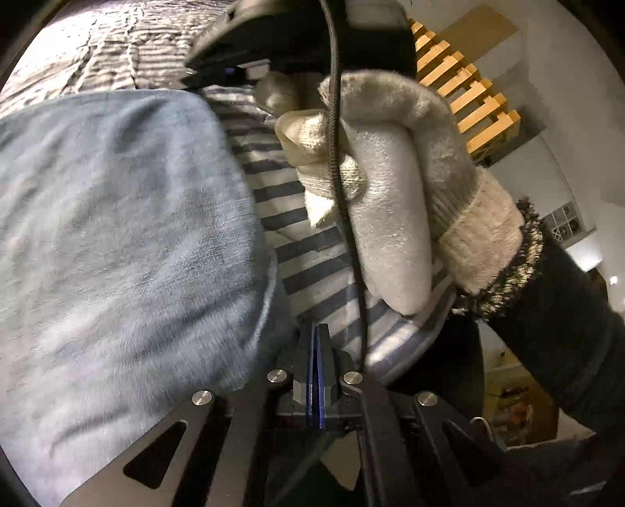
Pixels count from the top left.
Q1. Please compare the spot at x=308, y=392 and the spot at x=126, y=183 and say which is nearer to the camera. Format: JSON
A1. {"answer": "spot at x=308, y=392"}

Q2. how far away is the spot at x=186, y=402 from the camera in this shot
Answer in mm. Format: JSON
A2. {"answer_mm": 60}

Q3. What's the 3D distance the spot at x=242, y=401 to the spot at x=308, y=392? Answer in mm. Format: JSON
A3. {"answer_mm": 23}

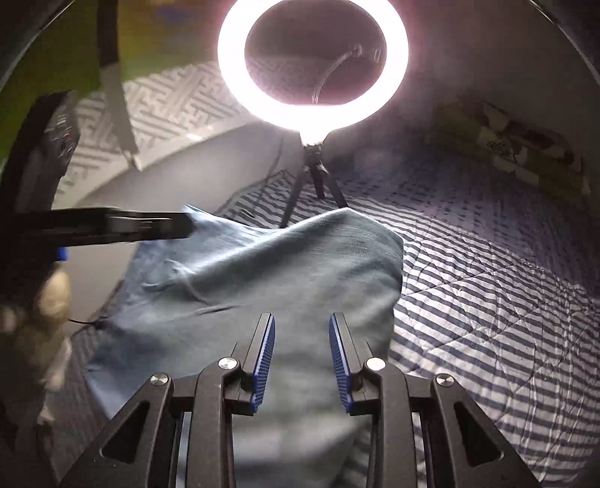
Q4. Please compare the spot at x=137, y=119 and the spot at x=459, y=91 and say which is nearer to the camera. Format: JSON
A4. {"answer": "spot at x=137, y=119"}

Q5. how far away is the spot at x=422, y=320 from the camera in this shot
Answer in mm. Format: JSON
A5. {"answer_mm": 267}

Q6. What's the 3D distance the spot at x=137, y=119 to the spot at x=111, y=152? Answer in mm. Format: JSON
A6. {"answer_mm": 67}

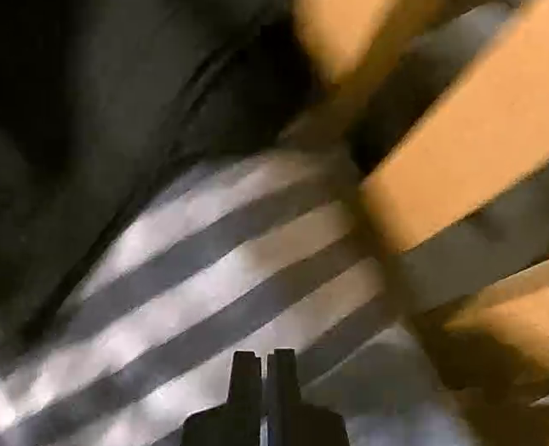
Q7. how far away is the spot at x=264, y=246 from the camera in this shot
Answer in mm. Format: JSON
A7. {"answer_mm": 172}

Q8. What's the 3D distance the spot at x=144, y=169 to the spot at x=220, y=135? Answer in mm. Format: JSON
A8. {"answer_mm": 28}

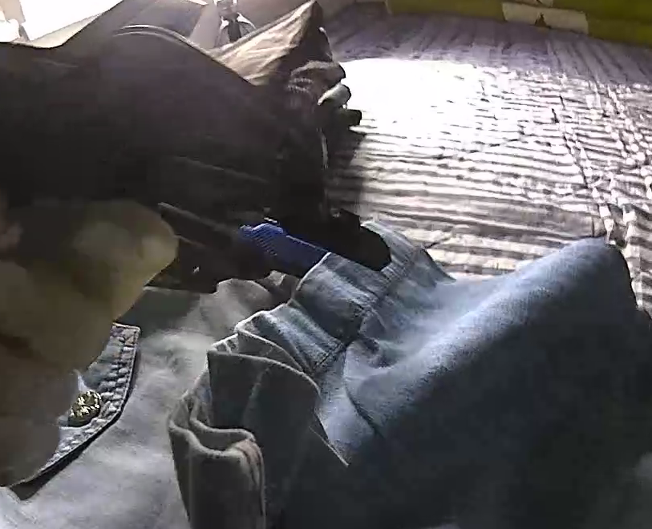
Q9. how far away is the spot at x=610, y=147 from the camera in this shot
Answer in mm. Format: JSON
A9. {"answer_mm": 453}

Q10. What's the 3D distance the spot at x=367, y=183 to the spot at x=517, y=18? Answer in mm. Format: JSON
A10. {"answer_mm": 1085}

